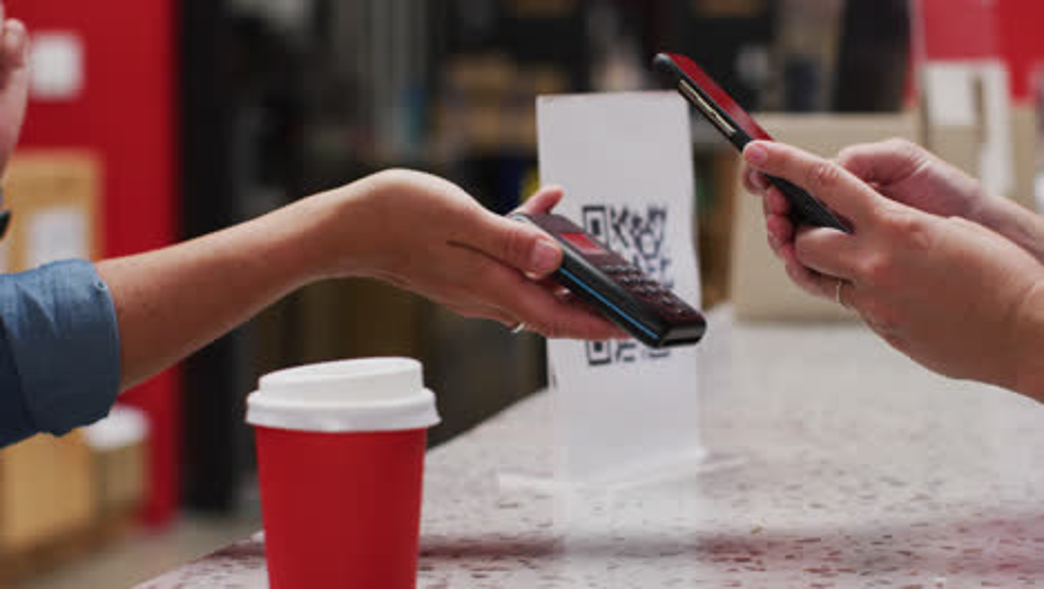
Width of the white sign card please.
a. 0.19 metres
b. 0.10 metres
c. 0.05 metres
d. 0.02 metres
b. 0.10 metres
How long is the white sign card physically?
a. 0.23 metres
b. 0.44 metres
a. 0.23 metres
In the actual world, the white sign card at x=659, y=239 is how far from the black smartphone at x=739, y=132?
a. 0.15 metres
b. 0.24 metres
a. 0.15 metres
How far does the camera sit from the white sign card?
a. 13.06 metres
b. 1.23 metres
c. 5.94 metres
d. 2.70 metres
b. 1.23 metres
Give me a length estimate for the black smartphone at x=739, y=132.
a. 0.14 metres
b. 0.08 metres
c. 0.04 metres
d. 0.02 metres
a. 0.14 metres
